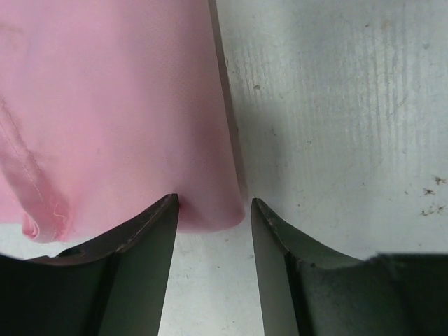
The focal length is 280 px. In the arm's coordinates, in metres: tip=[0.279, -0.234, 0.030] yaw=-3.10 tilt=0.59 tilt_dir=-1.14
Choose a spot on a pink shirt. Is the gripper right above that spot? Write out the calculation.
Pink shirt: pixel (112, 105)
Going straight down, the gripper lands at: (213, 202)
Offset right in the picture ≈ -0.056 m
Offset up in the picture ≈ 0.050 m
Picture right, in the arm's axes = (cos(yaw), sin(yaw)) = (cos(-3.10), sin(-3.10)) = (-0.999, -0.042)
Picture up, in the arm's axes = (-sin(yaw), cos(yaw)) = (0.042, -0.999)
Move = offset right · picture right + offset up · picture up = -0.056 · (-0.999, -0.042) + 0.050 · (0.042, -0.999) = (0.058, -0.048) m
New position = tip + move = (0.279, -0.234) + (0.058, -0.048) = (0.337, -0.282) m
Distance to move = √(0.058² + (-0.048)²) = 0.075 m
Lined up (within 0.02 m)? 0.075 ≥ 0.02, so no
